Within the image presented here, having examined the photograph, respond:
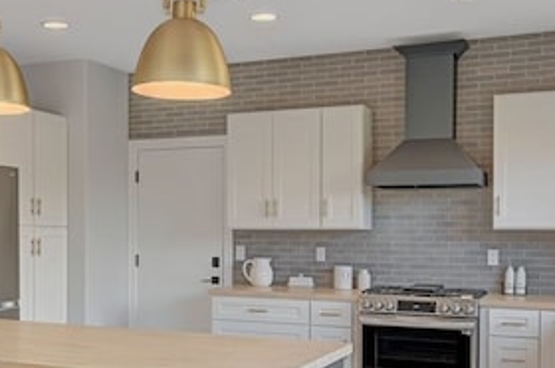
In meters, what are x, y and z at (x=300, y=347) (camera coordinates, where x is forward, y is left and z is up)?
(2.78, -0.08, -0.57)

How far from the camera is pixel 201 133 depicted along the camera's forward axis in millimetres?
6619

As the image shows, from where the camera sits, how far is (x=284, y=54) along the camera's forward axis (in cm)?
627

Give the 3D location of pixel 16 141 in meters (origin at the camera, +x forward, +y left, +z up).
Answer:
(5.59, 1.88, 0.31)

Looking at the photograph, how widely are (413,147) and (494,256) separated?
948mm

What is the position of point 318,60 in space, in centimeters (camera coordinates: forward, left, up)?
(635, -30, 95)

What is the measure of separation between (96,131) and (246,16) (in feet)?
6.13

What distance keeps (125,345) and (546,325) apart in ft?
10.5

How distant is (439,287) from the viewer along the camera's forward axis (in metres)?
5.72

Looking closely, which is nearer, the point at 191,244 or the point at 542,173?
the point at 542,173

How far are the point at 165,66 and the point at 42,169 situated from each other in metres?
3.63

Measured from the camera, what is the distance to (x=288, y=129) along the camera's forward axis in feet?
19.7

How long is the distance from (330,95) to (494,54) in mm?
1185

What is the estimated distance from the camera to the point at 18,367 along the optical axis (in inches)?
93.5

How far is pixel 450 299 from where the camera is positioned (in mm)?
5254

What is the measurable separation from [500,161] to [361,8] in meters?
1.43

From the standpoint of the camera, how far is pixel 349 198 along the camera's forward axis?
5.86 meters

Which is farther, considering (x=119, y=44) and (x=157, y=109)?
(x=157, y=109)

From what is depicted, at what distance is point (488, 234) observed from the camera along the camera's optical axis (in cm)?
587

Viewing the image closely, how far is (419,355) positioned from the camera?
530 centimetres
